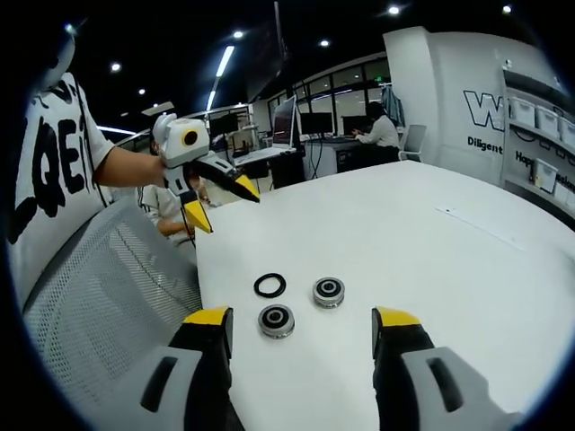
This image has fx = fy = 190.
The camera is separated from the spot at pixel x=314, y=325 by 8.0 inches.
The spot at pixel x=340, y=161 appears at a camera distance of 83.9 inches.
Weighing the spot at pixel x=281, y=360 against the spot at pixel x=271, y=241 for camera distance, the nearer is the spot at pixel x=281, y=360.
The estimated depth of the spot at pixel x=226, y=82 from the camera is 133.2 inches.
